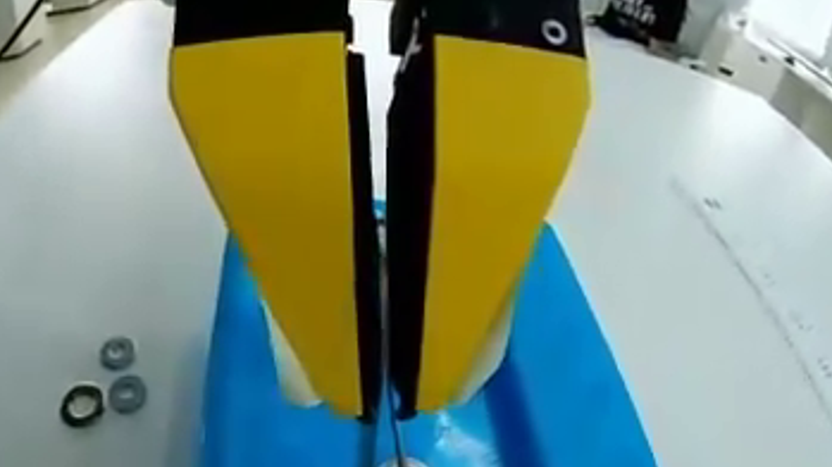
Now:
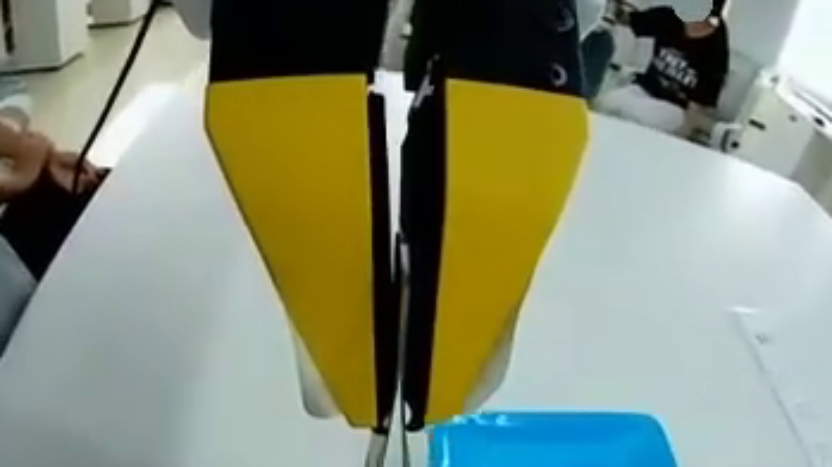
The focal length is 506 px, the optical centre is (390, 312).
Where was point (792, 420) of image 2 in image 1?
[753, 283]
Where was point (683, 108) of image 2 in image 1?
[643, 45]
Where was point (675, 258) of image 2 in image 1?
[604, 129]
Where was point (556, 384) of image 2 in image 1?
hidden
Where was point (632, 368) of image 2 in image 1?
hidden
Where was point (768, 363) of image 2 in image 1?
[719, 226]
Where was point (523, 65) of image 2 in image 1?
moved
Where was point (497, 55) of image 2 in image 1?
moved
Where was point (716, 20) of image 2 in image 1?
out of view
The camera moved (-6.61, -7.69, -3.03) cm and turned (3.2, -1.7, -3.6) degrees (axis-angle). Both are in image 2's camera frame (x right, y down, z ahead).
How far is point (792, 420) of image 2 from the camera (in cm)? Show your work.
Match in image 1: (753, 283)
Lens distortion: too large to triangulate
Estimated depth ≈ 31.0 cm
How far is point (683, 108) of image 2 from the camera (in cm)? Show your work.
Match in image 1: (643, 45)
Lens distortion: too large to triangulate
Estimated depth ≈ 171.1 cm
